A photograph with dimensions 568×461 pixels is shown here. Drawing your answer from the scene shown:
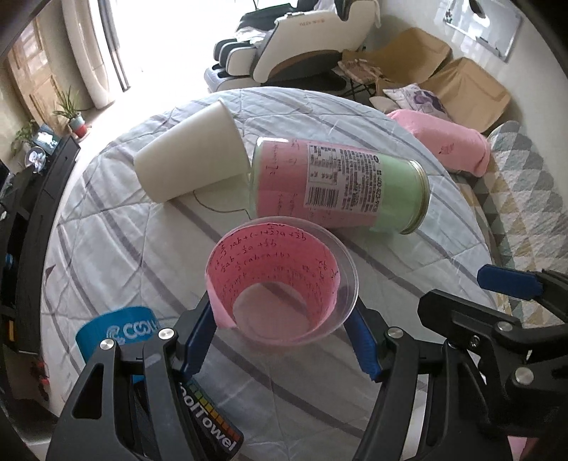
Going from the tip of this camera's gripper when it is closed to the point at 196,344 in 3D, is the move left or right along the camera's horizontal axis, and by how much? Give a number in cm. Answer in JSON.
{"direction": "left", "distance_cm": 3.2}

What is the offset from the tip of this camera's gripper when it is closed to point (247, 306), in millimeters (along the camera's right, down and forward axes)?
(-22, 18, 20)

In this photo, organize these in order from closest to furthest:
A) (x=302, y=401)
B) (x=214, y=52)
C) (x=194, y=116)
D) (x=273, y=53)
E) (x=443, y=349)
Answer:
(x=443, y=349) < (x=302, y=401) < (x=194, y=116) < (x=273, y=53) < (x=214, y=52)

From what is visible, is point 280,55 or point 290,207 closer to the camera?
point 290,207

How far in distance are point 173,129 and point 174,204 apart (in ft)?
0.222

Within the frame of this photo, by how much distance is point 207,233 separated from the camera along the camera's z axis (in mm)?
172

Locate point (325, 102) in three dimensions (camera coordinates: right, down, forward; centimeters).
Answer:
(6.7, -18.8, 26.8)

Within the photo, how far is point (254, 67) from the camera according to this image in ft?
3.737

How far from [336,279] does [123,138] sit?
0.987 ft

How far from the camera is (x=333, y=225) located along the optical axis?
0.155 meters

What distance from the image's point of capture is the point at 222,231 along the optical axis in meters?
0.173

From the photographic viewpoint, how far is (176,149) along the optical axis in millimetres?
141

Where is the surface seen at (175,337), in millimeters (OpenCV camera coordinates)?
(-40, 40, 70)

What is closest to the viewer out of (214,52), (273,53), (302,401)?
(302,401)

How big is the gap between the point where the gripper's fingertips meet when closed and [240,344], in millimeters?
51

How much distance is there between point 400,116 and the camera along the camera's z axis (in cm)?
58.0

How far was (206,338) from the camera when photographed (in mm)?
86

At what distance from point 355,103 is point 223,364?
36.2 centimetres

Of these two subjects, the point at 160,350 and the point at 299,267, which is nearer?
the point at 160,350

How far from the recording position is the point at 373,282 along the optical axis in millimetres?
164

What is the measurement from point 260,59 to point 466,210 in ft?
4.708

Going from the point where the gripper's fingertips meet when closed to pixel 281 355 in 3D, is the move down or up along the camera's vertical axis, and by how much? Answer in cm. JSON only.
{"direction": "down", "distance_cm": 5.1}

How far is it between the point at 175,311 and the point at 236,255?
7.9cm

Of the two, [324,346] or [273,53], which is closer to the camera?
[324,346]

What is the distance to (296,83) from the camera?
138.7 centimetres

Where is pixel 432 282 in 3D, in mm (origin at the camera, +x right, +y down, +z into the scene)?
(143, 45, 164)

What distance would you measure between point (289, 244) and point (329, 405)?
12.3 cm
